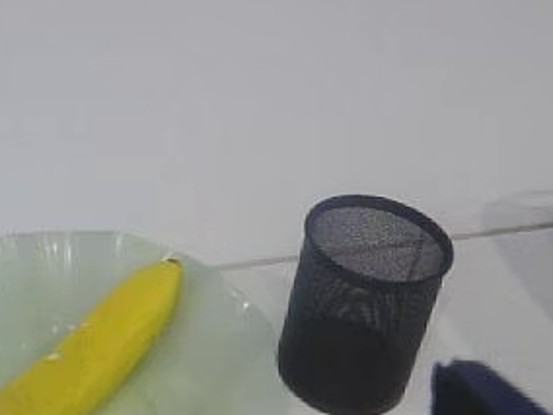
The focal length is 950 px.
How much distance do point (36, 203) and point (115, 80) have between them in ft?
0.666

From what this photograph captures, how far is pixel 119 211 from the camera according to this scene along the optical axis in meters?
0.694

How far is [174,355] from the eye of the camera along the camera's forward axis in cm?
56.3

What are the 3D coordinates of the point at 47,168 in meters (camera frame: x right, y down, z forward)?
(-0.176, -0.030, 0.723)

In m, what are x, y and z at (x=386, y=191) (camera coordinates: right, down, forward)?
(0.086, -0.013, 0.776)

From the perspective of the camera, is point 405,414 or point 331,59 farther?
point 331,59

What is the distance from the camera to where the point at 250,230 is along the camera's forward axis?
2.311 feet

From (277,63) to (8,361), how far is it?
47.2 cm

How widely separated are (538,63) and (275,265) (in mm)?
472

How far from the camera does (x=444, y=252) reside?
0.553 m

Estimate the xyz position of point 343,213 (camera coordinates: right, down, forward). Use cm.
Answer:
(3.9, 0.3, 57.3)

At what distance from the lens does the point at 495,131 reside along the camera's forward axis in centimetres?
88.9

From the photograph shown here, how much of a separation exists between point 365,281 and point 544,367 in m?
0.186

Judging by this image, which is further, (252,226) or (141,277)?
(252,226)

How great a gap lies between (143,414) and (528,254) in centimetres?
33.9

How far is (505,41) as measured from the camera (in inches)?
41.33

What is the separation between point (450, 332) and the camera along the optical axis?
65.3 cm

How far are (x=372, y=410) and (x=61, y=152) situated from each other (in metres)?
0.324

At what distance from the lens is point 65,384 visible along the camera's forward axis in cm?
50.1

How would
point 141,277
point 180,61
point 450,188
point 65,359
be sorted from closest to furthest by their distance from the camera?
point 65,359
point 141,277
point 450,188
point 180,61

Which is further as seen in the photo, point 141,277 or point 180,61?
point 180,61

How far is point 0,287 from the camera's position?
55.4 centimetres

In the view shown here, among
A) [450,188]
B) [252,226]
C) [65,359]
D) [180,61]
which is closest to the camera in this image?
[65,359]
